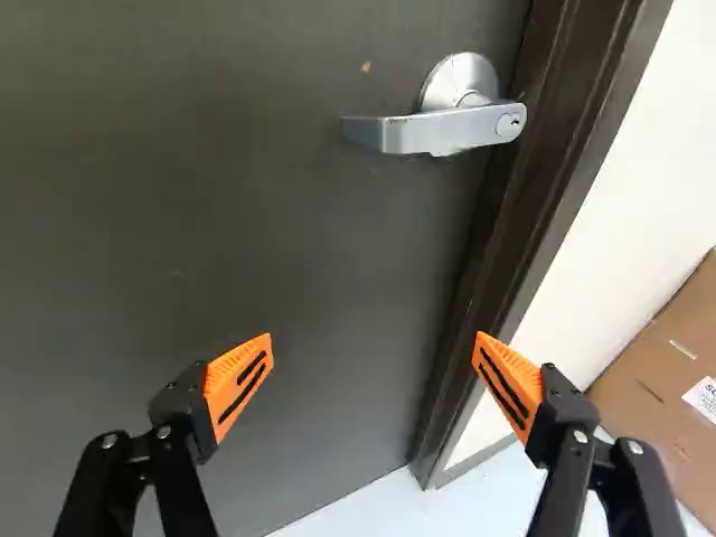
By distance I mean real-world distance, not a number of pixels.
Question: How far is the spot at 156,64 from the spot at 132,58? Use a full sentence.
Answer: Measured in 3D, the distance from the spot at 156,64 to the spot at 132,58 is 0.012 m.

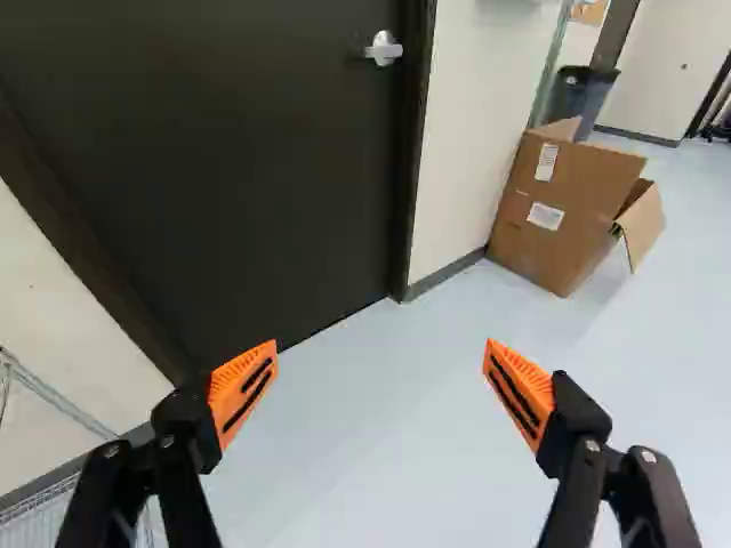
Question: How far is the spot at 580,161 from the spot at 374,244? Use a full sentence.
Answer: Measured in 3D, the distance from the spot at 580,161 to the spot at 374,244 is 0.892 m.

